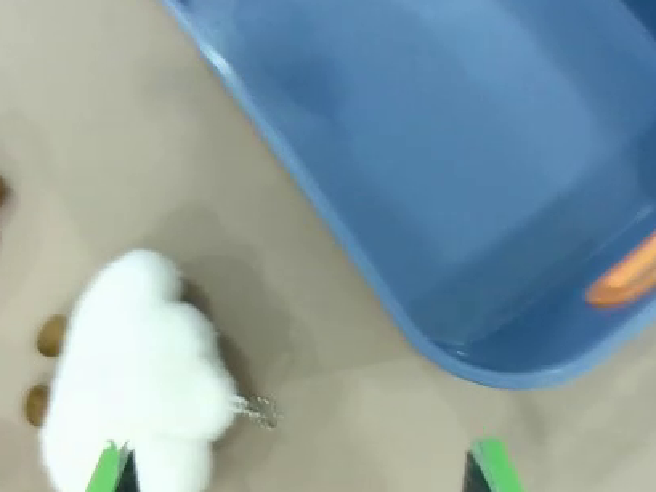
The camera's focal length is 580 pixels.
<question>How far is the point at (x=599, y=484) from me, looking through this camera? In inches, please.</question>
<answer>It's about 8.7 in away.</answer>
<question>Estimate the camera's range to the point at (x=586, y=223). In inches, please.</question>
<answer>It's roughly 9.1 in from the lens.</answer>
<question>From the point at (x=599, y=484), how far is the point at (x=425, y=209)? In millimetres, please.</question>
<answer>141 mm</answer>
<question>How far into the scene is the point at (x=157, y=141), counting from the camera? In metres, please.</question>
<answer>0.252 m from the camera.</answer>
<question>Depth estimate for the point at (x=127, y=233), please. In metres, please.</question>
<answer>Roughly 0.245 m from the viewpoint.</answer>
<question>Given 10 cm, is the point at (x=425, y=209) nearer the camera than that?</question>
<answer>no</answer>
